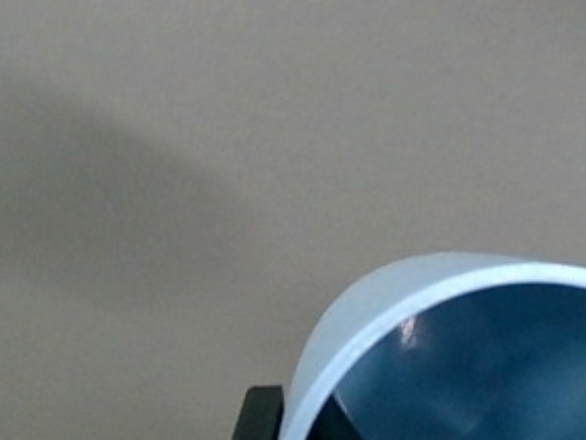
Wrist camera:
Could you figure out which of point [33, 82] and the cup at [546, 426] is farther away? Reply in plain English.
Point [33, 82] sits farther back.
For my depth test, please say which of point [505, 329] and point [293, 337] is the farther object. Reply in plain English.
Point [293, 337].
how far away is point [31, 378] from the camera in this shot
Reply in plain English.
Depth: 39.0cm.
Depth estimate for point [544, 363], please. Reply in plain English.
20.7cm, roughly.
what is distance of point [67, 260] to the camera
Reply in plain English.
Estimated at 37.9cm.
Work out how far point [51, 31] is from the camera's viewpoint. Reply in plain English.
Looks like 35.9cm.
So how far is point [33, 82] from the cup at [546, 426]? Reply in plain English.
Looks like 27.0cm.
